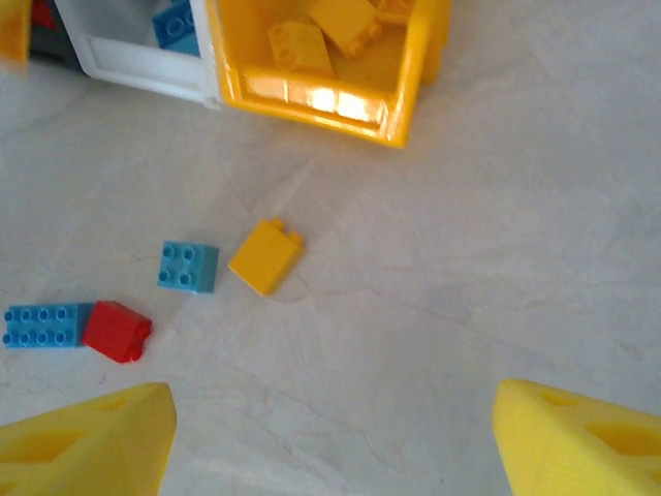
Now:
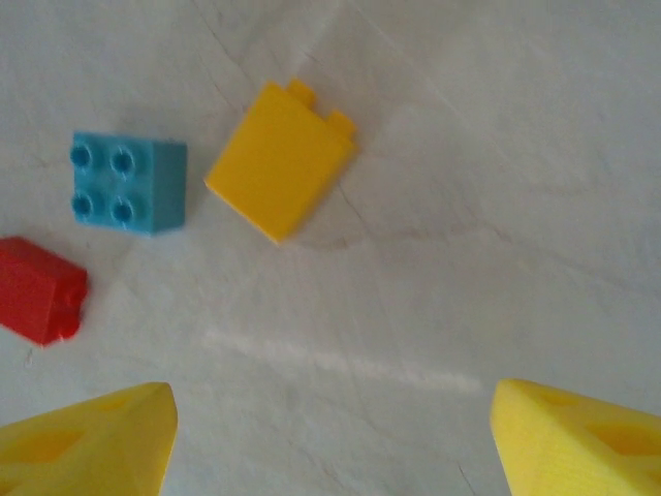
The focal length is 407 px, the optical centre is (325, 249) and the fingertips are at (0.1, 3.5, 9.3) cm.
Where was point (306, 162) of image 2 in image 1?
[277, 254]
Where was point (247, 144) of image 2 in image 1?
[250, 246]
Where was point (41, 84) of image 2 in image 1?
[146, 219]
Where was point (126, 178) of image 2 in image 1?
[189, 262]
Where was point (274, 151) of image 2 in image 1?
[262, 250]
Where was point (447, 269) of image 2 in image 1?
[350, 311]
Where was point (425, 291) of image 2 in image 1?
[339, 325]
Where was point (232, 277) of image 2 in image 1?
[237, 321]
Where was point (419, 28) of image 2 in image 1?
[333, 197]
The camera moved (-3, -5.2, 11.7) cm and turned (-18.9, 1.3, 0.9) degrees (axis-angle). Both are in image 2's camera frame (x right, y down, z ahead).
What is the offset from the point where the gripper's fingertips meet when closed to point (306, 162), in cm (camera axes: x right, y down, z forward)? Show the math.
Match in image 1: (277, 254)
Lens distortion: small
Corrected for the turn = (277, 254) rotated by (18.9, -1.3, -0.9) degrees = (264, 116)
Shift in y = 116 - 162 = -46 px
Pixels from centre = 116 - 249 = -133 px
Depth = (focal length * move down - pixels from centre * move ahead) / shift = (407 * (-5.2) - (-133) * 11.7) / (-46) = (-2116.4 - (-1556.1)) / (-46) = -560.3 / (-46) = 12.2 cm
Right of the camera = (x - centre x) * depth / focal length = (306 - 325) * 12.2 / 407 = -0.6 cm
Down from the camera = (y - centre y) * depth / focal length = (162 - 249) * 12.2 / 407 = -2.6 cm
Offset = (right, down, depth) - fingertips = (-0.6, -2.6, 12.2) - (0.1, 3.5, 9.3) = (-0.7, -6.1, 2.9) cm
Between the fingers? no
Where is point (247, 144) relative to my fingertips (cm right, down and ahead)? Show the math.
Match in image 1: (250, 246)
Lens distortion: small
Corrected for the turn = (250, 246) rotated by (18.9, -1.3, -0.9) degrees = (234, 107)
Shift in y = 107 - 144 = -37 px
Pixels from centre = 107 - 249 = -142 px
Depth = (focal length * move down - pixels from centre * move ahead) / shift = (407 * (-5.2) - (-142) * 11.7) / (-37) = (-2116.4 - (-1661.4)) / (-37) = -455 / (-37) = 12.3 cm
Right of the camera = (x - centre x) * depth / focal length = (247 - 325) * 12.3 / 407 = -2.4 cm
Down from the camera = (y - centre y) * depth / focal length = (144 - 249) * 12.3 / 407 = -3.2 cm
Offset = (right, down, depth) - fingertips = (-2.4, -3.2, 12.3) - (0.1, 3.5, 9.3) = (-2.5, -6.7, 3.0) cm
Between the fingers? no
